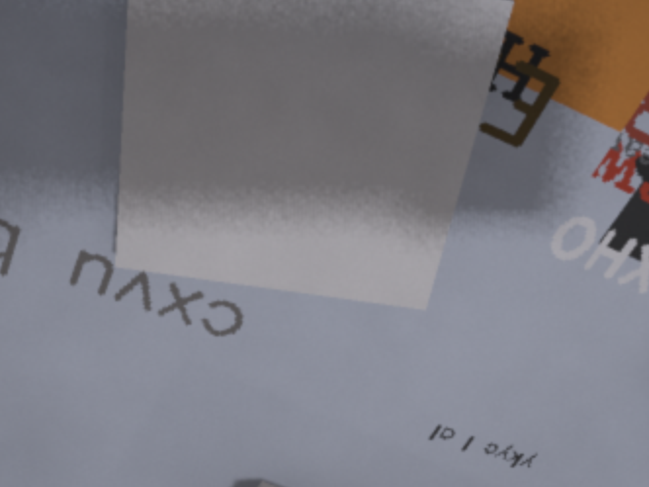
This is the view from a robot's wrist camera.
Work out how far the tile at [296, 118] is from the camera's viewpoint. About 0.138 metres
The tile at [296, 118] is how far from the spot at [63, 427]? About 0.091 metres
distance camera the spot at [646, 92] About 0.141 metres
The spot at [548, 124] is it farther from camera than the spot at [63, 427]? Nope
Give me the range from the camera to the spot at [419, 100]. About 0.137 metres
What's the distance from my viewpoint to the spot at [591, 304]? About 0.163 metres
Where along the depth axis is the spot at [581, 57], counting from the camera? About 0.138 metres
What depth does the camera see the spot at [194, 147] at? About 0.141 metres
